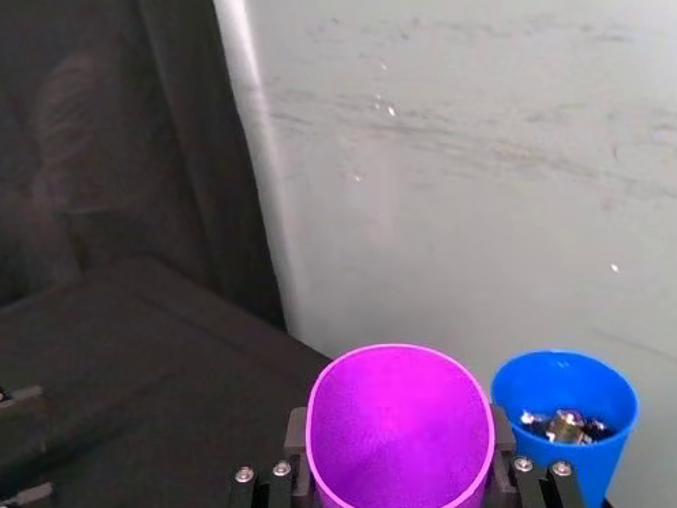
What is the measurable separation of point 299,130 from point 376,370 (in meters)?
0.785

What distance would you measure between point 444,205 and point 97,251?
0.521m

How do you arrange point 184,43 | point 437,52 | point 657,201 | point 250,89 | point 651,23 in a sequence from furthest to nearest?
1. point 250,89
2. point 184,43
3. point 437,52
4. point 657,201
5. point 651,23

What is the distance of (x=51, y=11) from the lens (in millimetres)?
695

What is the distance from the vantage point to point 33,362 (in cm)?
62.5

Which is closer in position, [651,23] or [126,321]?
[651,23]

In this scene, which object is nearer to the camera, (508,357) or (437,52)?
(437,52)

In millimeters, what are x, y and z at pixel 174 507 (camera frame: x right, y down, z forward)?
(-130, 200, 426)

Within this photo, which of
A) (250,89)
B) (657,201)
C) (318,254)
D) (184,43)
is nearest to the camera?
(657,201)

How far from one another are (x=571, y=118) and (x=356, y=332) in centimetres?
59.8

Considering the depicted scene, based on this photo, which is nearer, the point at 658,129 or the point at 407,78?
the point at 658,129

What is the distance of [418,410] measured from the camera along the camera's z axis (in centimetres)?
16.8

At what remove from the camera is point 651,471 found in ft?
2.099

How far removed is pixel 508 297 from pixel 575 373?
45.0 centimetres

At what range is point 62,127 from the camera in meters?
0.744

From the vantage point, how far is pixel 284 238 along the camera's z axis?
1079 mm

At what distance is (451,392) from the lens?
0.525ft

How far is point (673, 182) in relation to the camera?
493 mm

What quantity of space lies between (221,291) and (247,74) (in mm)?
381

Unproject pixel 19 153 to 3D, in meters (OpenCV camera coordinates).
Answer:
(-0.426, -0.134, 0.729)

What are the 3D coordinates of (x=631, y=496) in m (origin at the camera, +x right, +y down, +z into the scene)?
(0.381, 0.316, 0.680)

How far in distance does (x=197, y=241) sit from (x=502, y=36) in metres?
0.562

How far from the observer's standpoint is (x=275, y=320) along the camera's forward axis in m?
1.098
